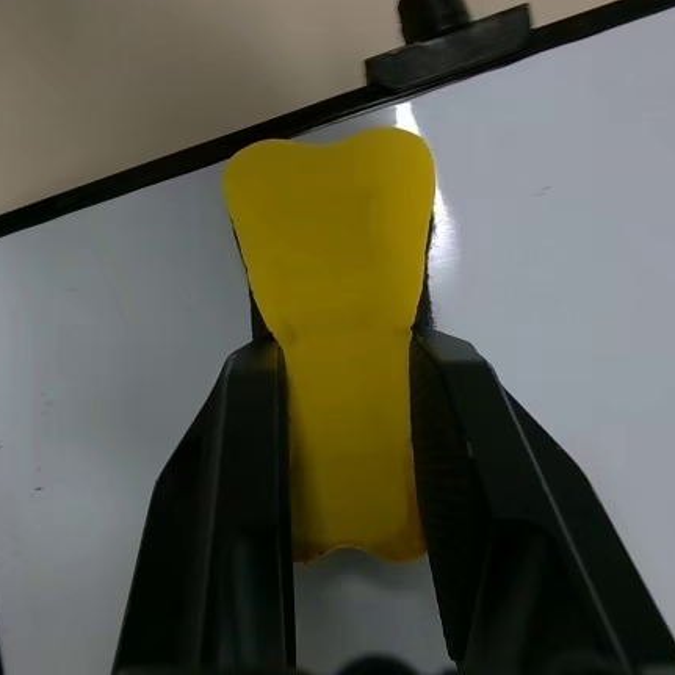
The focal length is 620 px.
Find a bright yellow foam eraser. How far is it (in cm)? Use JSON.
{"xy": [331, 220], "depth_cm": 9.6}
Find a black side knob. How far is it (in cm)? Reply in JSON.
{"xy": [433, 8], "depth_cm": 11.5}
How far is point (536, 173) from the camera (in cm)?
11.6
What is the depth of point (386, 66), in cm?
11.7
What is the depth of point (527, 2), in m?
0.12
